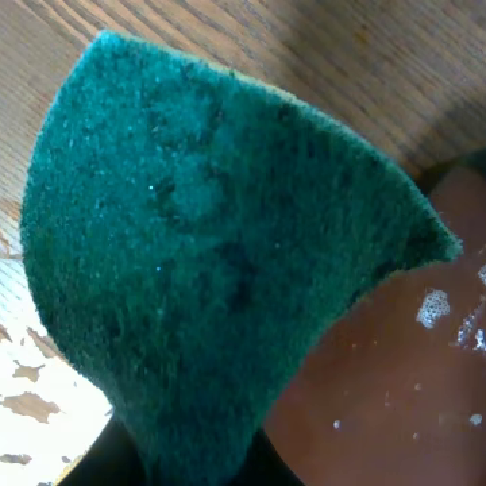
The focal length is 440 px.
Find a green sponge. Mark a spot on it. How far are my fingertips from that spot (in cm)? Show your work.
Where the fingertips would meet: at (178, 399), depth ≈ 9.5 cm
Green sponge: at (223, 216), depth ≈ 6.4 cm
Ahead = object depth - fingertip depth = 6.4 - 9.5 = -3.1 cm
Right of the fingertips ≈ 0.7 cm
Down from the fingertips ≈ -3.8 cm
Distance = √(ahead² + right² + down²) = √((-3.1)² + 0.7² + (-3.8)²) = 5.0 cm
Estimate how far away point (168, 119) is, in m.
0.07
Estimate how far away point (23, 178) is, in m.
0.27
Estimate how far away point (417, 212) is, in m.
0.07
